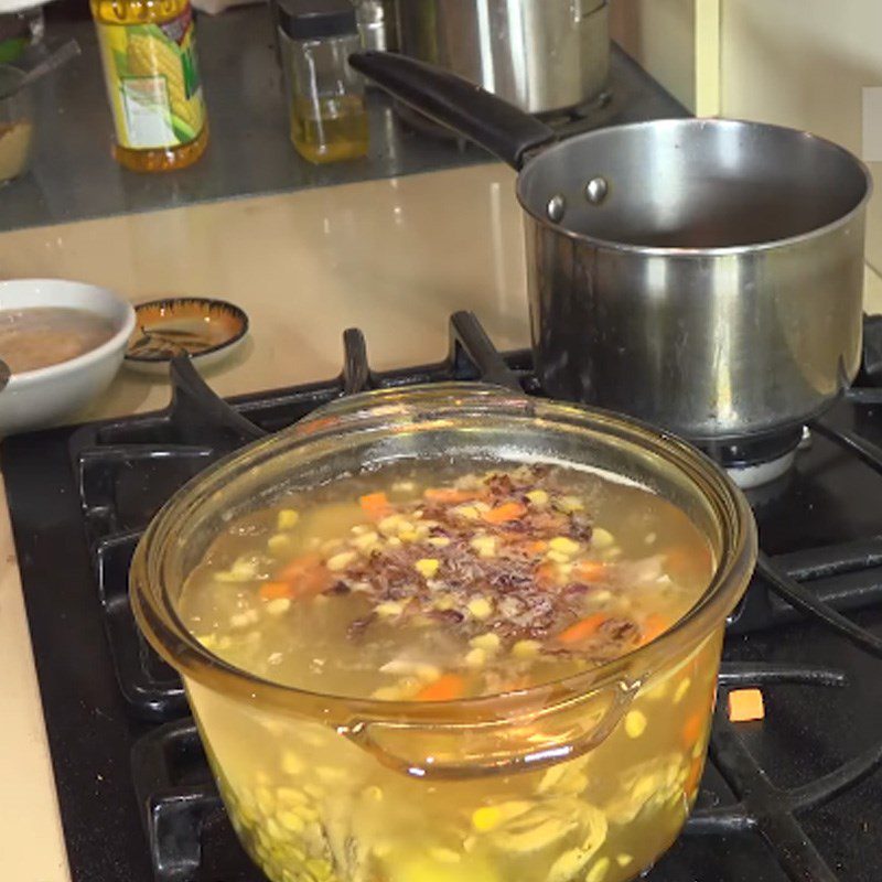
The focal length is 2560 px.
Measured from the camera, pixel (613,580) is 3 feet away.
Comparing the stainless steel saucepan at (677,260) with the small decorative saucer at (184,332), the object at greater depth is the small decorative saucer.
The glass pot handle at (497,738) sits 3 feet from the camera.
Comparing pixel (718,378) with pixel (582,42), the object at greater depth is pixel (582,42).
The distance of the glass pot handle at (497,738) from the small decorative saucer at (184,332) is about 2 feet.
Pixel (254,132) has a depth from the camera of 6 feet.
